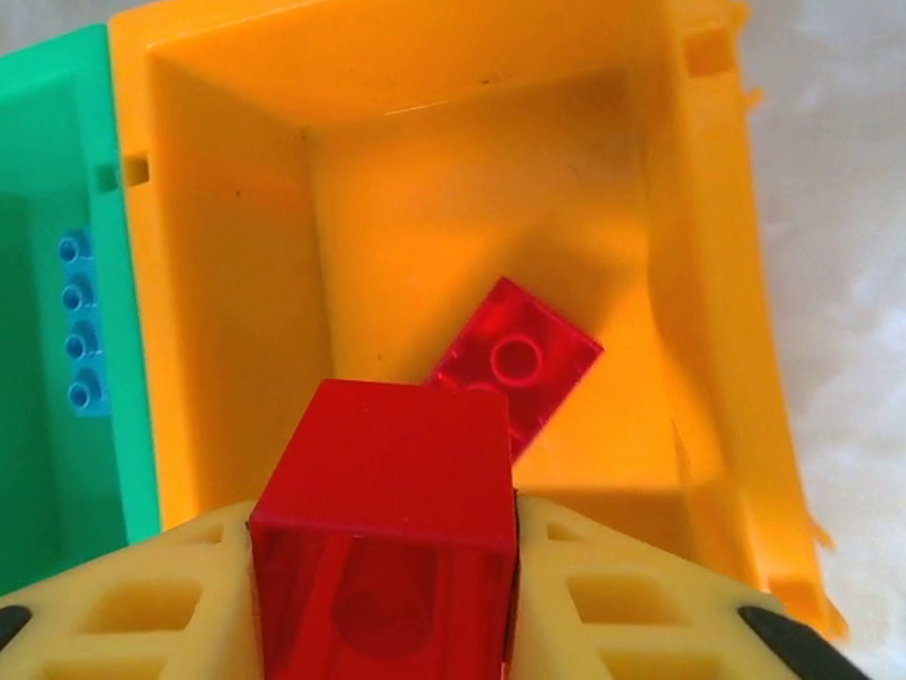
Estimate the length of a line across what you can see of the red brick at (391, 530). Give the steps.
Actual size: about 3.1 cm
Endpoints: (251, 530), (515, 530)
Apparent size = 515 - 251 = 264 px
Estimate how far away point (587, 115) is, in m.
0.180
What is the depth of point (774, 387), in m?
0.102
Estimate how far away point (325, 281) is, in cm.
20.6
